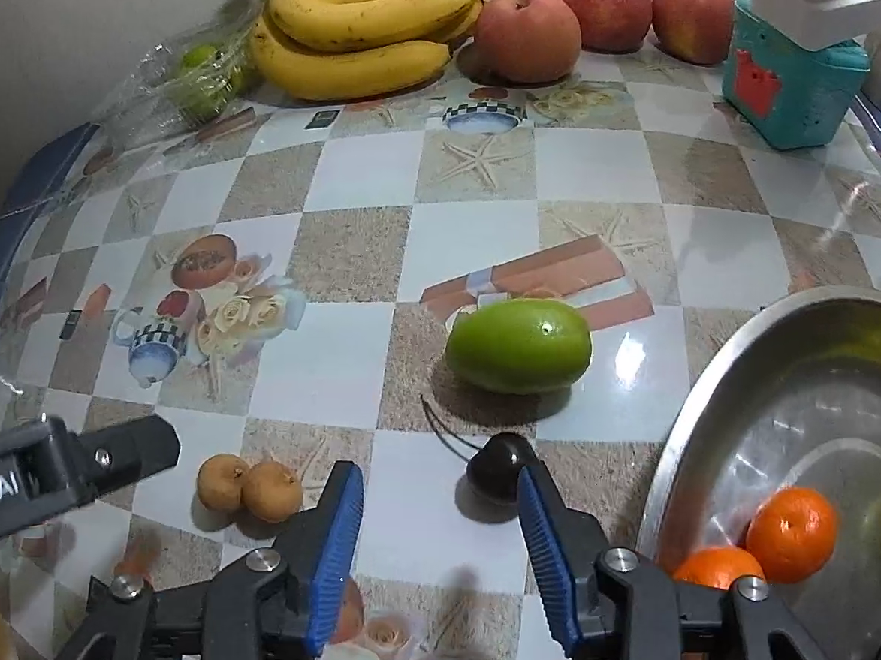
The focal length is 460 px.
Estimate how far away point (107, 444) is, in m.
0.107
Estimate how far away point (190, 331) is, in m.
0.234
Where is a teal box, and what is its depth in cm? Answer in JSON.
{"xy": [790, 91], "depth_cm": 17.5}
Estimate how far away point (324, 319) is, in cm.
21.9
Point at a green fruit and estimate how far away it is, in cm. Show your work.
Pixel: (523, 345)
Edges: (446, 346), (591, 346)
Apparent span = 591 - 446 = 145 px
Physical span ≈ 5.5 cm
Distance from the camera = focal length × physical span / apparent span = 460 × 5.5 / 145 = 17.4 cm
